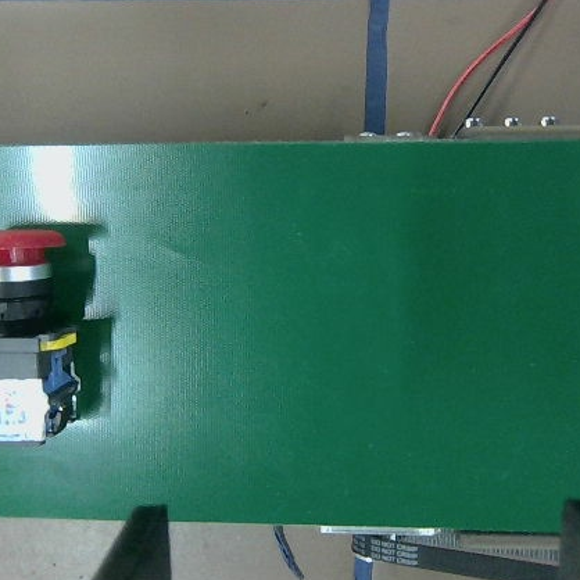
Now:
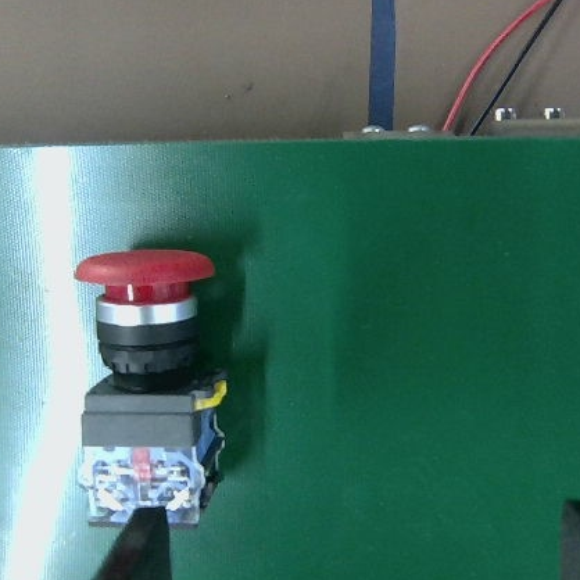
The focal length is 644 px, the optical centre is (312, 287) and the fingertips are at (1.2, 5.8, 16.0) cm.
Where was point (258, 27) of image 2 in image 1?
[271, 54]
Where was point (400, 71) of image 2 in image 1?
[391, 90]
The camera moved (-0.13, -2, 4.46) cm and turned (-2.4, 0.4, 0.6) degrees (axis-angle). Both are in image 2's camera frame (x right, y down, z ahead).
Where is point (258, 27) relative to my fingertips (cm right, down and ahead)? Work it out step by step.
Same point in image 1: (271, 54)
Lens distortion: small
Corrected for the turn = (271, 54) rotated by (2.4, -0.4, -0.6) degrees = (263, 23)
Parallax in x = 263 - 258 = 5 px, too small to triangulate
Depth by eye ≈ 26.5 cm
Right of the camera = (x - centre x) * depth / focal length = (258 - 312) * 26.5 / 644 = -2.2 cm
Down from the camera = (y - centre y) * depth / focal length = (27 - 287) * 26.5 / 644 = -10.7 cm
Offset = (right, down, depth) - fingertips = (-2.2, -10.7, 26.5) - (1.2, 5.8, 16.0) = (-3.4, -16.5, 10.5) cm
Would the fingertips close on that exact spot? no
